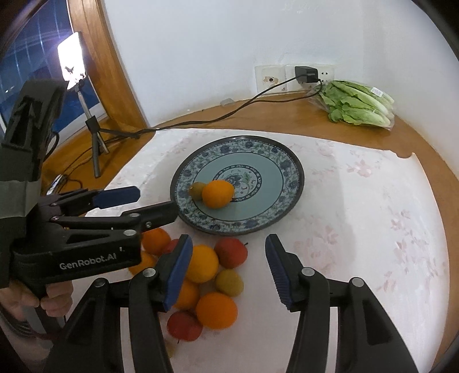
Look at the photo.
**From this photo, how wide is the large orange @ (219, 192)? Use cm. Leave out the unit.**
3.6

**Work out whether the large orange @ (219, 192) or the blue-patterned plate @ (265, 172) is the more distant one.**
blue-patterned plate

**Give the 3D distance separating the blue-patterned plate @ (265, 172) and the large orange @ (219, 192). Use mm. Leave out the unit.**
78

